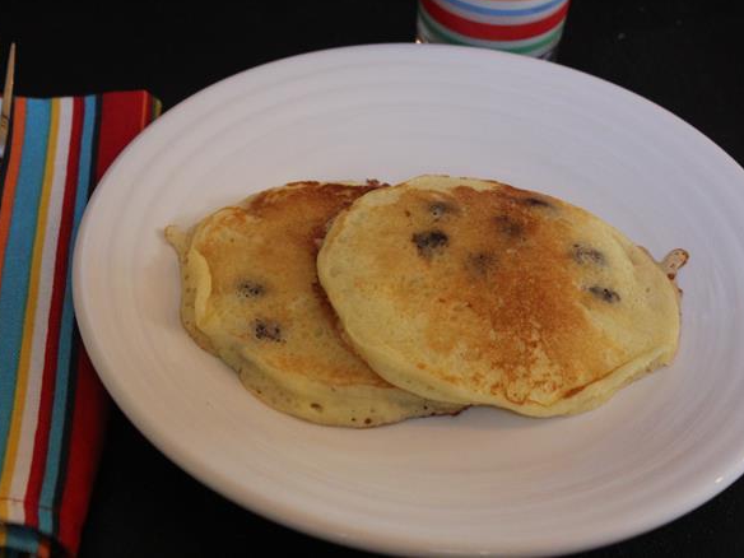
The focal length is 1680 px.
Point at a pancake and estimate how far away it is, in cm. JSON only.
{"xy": [497, 296], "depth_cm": 59.3}
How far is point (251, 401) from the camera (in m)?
0.587
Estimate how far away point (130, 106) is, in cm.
73.6
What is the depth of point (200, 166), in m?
0.670
